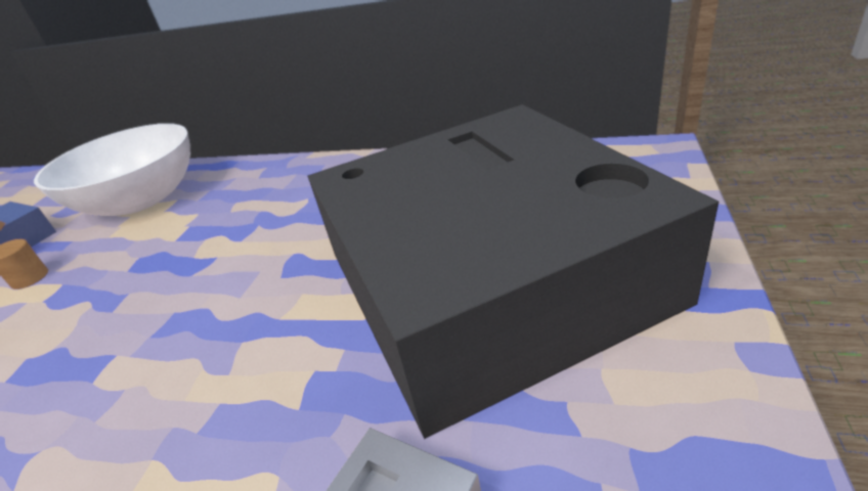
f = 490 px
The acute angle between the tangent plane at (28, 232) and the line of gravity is 0°.
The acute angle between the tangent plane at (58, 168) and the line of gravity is 11°.
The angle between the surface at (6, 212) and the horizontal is 0°.
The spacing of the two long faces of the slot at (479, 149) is 2 centimetres.
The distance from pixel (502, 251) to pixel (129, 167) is 56 centimetres.
